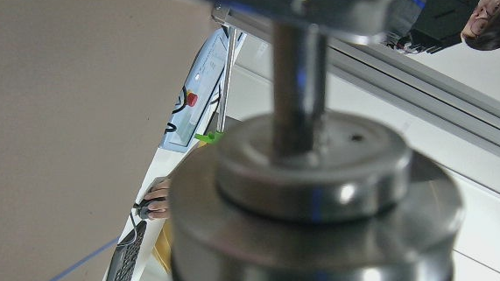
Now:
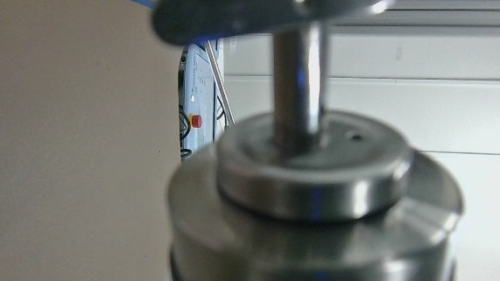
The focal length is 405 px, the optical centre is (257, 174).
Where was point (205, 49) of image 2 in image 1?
[228, 36]
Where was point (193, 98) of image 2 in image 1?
[197, 77]
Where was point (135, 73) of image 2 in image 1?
[160, 38]
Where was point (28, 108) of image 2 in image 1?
[46, 35]
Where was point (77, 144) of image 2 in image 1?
[76, 85]
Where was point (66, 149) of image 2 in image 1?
[64, 87]
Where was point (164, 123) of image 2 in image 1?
[163, 94]
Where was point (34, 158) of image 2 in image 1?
[30, 85]
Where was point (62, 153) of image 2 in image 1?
[58, 90]
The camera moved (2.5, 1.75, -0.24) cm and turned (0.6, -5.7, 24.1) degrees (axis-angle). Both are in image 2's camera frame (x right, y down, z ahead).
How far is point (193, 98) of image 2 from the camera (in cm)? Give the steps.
Match in image 1: (197, 77)
Lens distortion: small
Without the rotation = (197, 77) rotated by (-0.6, 5.7, -24.1) degrees = (204, 107)
Disparity in x = 204 − 193 = 11 px
Pixels from centre = 204 − 257 = -53 px
Depth = (focal length × move right − pixels from centre × move ahead) / disparity = (405 × 2.5 − (-53) × (-0.24)) / 11 = (1012.5 − 12.72) / 11 = 999.78 / 11 = 90.9 cm
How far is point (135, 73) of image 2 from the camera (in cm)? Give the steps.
Match in image 1: (160, 38)
Lens distortion: small
Without the rotation = (160, 38) rotated by (-0.6, 5.7, -24.1) degrees = (156, 88)
Disparity in x = 156 − 135 = 21 px
Pixels from centre = 156 − 257 = -101 px
Depth = (focal length × move right − pixels from centre × move ahead) / disparity = (405 × 2.5 − (-101) × (-0.24)) / 21 = (1012.5 − 24.24) / 21 = 988.26 / 21 = 47.1 cm
